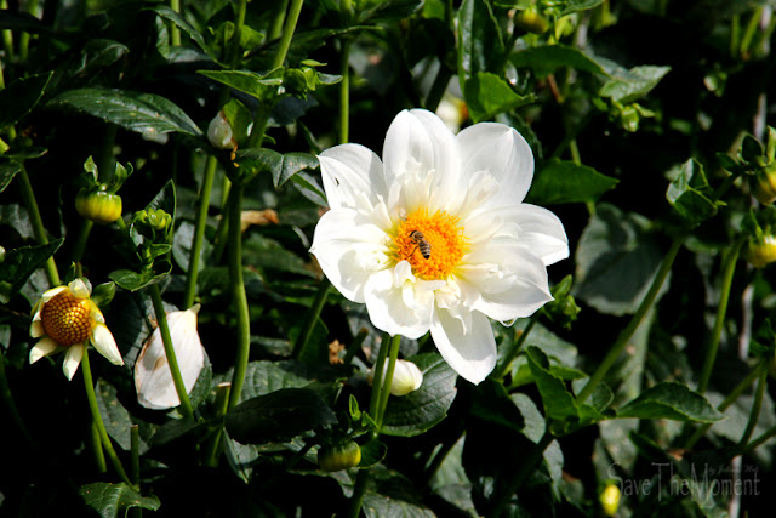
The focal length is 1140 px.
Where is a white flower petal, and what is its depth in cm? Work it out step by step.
Location: (159, 366)
Opposite edges: (147, 407), (198, 305)
Apparent span = √((198 - 147)² + (407 - 305)²) = 114 px
Actual span ≈ 4.1 cm
Distance from the camera = focal length · actual span / apparent span = 1140 · 4.1 / 114 = 41.0 cm
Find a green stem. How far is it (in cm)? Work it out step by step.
Location: (239, 292)
Opposite edges: (234, 183), (239, 399)
Apparent span = √((239 - 234)² + (399 - 183)²) = 216 px
Actual span ≈ 7.8 cm
Distance from the camera = focal length · actual span / apparent span = 1140 · 7.8 / 216 = 41.2 cm
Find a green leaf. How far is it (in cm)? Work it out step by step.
Location: (129, 109)
Opposite edges: (55, 97), (201, 132)
Apparent span = √((201 - 55)² + (132 - 97)²) = 150 px
Actual span ≈ 5.4 cm
Distance from the camera = focal length · actual span / apparent span = 1140 · 5.4 / 150 = 41.0 cm
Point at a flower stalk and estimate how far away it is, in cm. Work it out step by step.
Location: (633, 320)
Opposite edges: (580, 403), (686, 233)
Apparent span = √((686 - 580)² + (403 - 233)²) = 200 px
Actual span ≈ 8.1 cm
Distance from the camera = focal length · actual span / apparent span = 1140 · 8.1 / 200 = 46.2 cm
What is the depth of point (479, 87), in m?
0.474
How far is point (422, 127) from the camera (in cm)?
41.8
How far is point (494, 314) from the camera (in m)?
0.407
